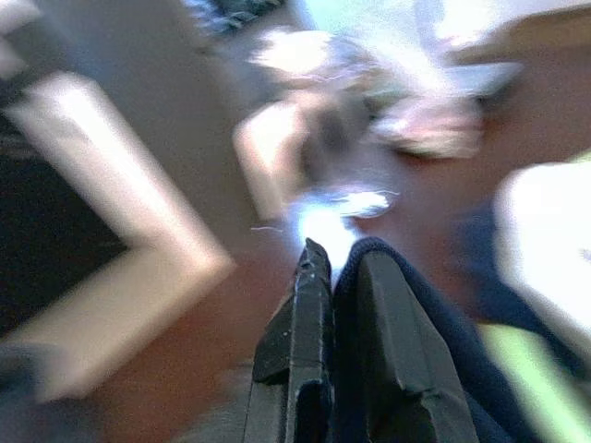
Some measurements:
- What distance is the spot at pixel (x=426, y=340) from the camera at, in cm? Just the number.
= 6.8
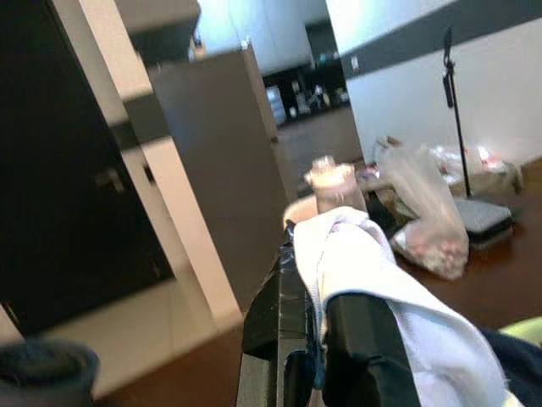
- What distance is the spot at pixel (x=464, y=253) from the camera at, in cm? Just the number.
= 58.8
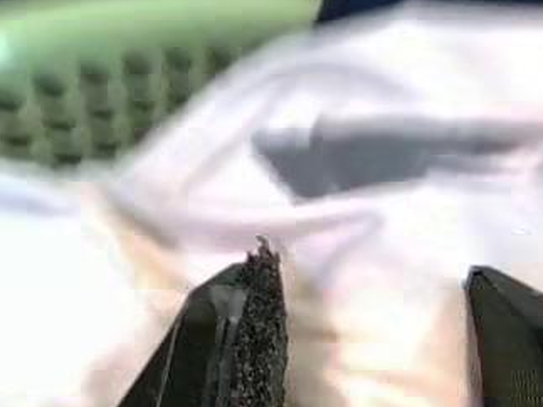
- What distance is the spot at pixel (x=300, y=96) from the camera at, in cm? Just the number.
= 15.4
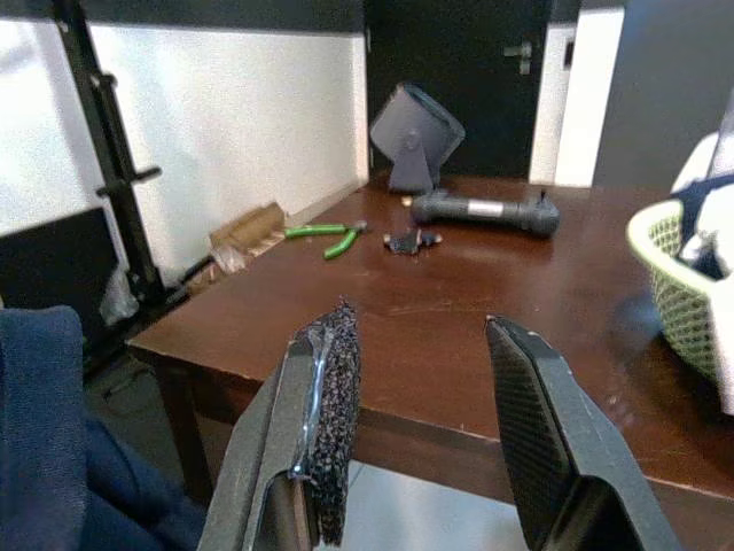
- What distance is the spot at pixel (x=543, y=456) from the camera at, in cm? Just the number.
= 7.5
